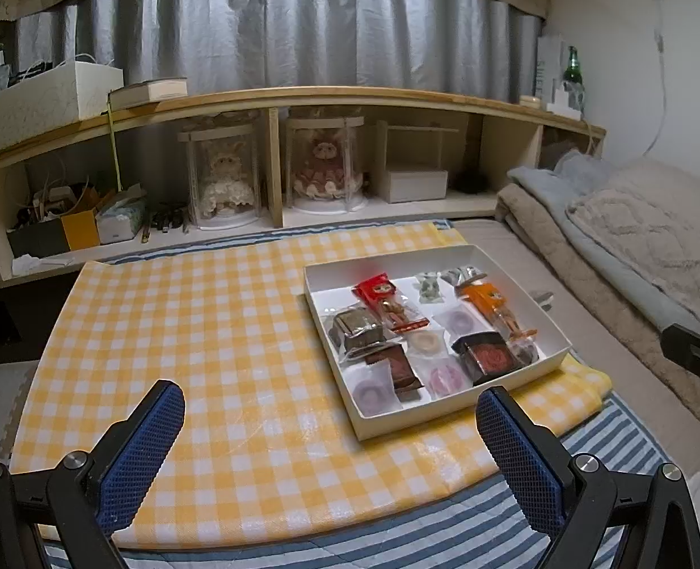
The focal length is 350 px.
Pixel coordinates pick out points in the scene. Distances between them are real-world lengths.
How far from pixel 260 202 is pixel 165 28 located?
55.1 centimetres

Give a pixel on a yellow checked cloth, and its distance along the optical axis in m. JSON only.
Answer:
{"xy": [193, 320], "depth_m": 0.497}

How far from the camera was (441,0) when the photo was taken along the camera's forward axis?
83.4cm

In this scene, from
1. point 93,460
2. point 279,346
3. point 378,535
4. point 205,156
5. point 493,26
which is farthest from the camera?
point 493,26

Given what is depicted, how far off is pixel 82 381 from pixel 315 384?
30.8 centimetres

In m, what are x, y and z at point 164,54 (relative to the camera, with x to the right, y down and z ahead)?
(-0.460, -0.590, 0.694)

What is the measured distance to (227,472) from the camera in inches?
12.28

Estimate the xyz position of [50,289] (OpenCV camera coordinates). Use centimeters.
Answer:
(-67.9, 1.1, 61.9)

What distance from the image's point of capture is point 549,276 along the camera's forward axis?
0.700 meters

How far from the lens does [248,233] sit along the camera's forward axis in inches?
28.02

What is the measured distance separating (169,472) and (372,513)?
20.6 cm

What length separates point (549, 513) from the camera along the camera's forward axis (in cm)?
6.1

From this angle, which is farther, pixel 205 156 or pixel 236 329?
pixel 205 156

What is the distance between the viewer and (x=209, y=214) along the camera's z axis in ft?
2.404

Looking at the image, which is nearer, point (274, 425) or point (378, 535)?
point (378, 535)

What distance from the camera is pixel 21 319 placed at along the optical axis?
0.616 meters

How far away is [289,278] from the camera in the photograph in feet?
1.956

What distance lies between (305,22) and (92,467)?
1.039 metres
